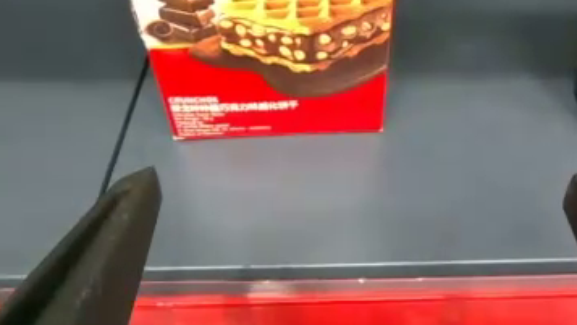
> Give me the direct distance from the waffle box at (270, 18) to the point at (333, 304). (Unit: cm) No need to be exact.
11
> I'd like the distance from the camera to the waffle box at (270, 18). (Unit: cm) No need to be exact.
21
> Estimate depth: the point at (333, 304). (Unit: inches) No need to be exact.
8
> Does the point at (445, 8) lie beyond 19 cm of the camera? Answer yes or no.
yes
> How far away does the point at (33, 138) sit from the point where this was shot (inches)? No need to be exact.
10
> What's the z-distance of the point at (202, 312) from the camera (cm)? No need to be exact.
20
